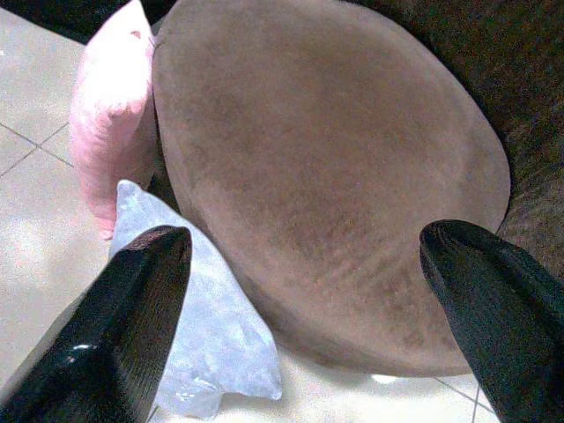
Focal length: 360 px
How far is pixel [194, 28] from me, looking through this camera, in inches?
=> Approximately 21.5 inches.
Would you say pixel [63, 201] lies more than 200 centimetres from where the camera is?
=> No.
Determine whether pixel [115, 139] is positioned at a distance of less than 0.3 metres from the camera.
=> No.
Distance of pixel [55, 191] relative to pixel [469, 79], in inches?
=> Approximately 34.2 inches.
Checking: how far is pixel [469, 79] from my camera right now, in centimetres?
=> Approximately 62.4 centimetres.
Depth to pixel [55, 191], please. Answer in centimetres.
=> Approximately 81.0 centimetres.
